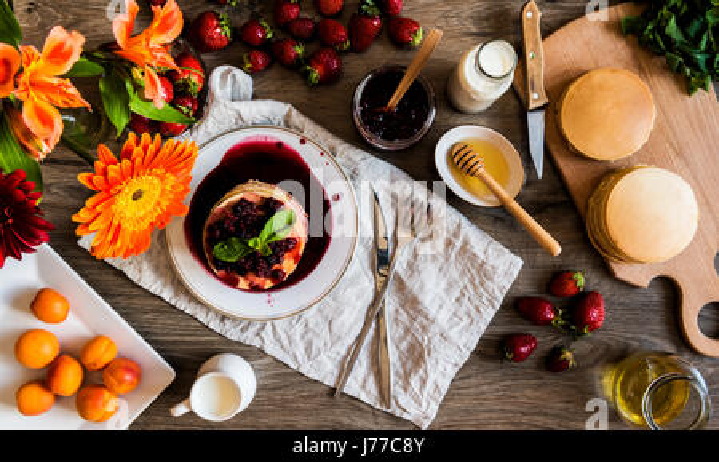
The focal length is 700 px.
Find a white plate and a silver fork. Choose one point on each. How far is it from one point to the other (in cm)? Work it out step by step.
White plate: pixel (299, 288), depth ≈ 66.4 cm
Silver fork: pixel (403, 240), depth ≈ 67.8 cm
Difference across the image ≈ 10.9 cm
Depth difference = 67.8 − 66.4 = 1.4 cm
Distance = √(difference across the image² + depth difference²) = √(10.9² + 1.4²) = 11.0 cm
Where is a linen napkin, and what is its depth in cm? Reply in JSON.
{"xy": [329, 328], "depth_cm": 68.1}
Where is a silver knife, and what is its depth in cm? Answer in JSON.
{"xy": [382, 315], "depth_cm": 68.0}
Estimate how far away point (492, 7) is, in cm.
68.7
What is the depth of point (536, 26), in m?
0.667
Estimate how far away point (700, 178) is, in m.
0.693
